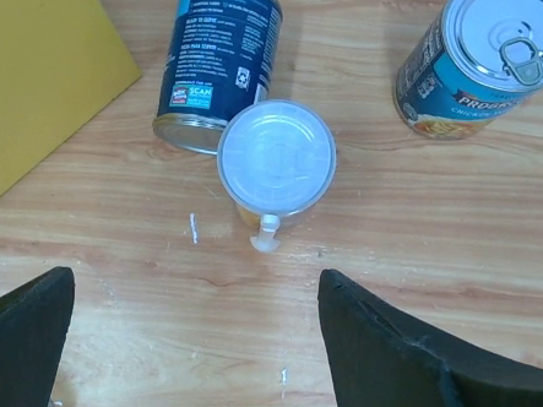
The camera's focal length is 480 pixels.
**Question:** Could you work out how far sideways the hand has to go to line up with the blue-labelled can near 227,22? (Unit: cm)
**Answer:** right 1.5

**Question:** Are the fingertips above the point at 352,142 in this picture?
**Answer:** no

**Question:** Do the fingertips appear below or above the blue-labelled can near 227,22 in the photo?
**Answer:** below

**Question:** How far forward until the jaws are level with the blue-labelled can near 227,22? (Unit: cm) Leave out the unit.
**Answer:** 24.5

